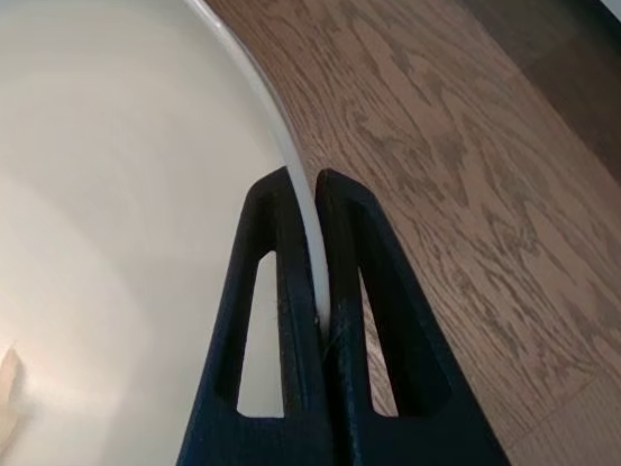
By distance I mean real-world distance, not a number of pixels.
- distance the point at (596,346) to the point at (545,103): 26.9 centimeters
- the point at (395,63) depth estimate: 81.7 centimeters
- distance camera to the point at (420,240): 75.9 centimeters
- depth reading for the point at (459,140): 79.8 centimeters
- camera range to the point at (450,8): 84.5 centimeters
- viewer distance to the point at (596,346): 75.5 centimeters
